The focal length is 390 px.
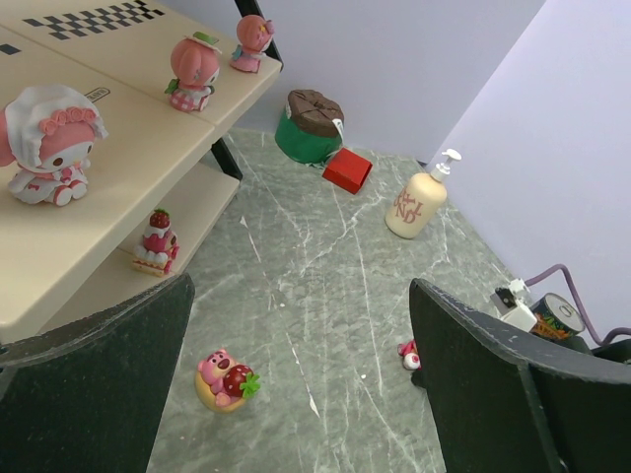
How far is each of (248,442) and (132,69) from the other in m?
0.379

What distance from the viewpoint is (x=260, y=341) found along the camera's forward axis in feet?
1.571

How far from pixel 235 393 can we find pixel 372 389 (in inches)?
7.76

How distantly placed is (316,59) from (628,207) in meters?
0.665

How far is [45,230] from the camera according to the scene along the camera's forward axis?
0.654ft

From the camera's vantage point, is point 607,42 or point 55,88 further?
point 607,42

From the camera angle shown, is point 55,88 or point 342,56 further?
point 342,56

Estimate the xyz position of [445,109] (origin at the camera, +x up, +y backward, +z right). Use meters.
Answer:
(0.336, -0.998, 0.341)

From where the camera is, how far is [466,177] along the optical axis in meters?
1.021

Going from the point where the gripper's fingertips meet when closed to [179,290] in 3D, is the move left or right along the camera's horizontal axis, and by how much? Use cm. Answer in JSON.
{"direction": "left", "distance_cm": 4.2}

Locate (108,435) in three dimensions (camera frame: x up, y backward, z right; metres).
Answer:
(-0.047, -0.091, -0.049)

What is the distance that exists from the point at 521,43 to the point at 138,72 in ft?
2.931

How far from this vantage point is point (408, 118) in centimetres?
98.6

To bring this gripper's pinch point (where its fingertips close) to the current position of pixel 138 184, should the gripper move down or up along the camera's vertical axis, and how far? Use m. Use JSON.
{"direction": "up", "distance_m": 0.053}

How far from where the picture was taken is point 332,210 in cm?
74.5

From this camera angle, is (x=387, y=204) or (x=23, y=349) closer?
(x=23, y=349)

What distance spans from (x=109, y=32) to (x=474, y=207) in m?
0.887

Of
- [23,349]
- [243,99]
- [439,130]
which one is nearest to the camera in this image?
[23,349]

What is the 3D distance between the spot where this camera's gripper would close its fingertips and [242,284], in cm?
39.5

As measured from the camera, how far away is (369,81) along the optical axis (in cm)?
86.6

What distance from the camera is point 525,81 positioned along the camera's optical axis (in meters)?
0.882

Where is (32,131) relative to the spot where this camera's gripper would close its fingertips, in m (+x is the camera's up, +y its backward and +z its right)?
(0.067, -0.027, -0.124)

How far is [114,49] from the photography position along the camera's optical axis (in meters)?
0.366

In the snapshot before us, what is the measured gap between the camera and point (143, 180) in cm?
25.4

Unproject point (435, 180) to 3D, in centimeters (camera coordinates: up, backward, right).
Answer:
(10.8, -71.4, 22.5)

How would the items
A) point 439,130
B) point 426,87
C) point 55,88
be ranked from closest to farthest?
point 55,88, point 426,87, point 439,130

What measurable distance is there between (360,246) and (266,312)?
25.3cm
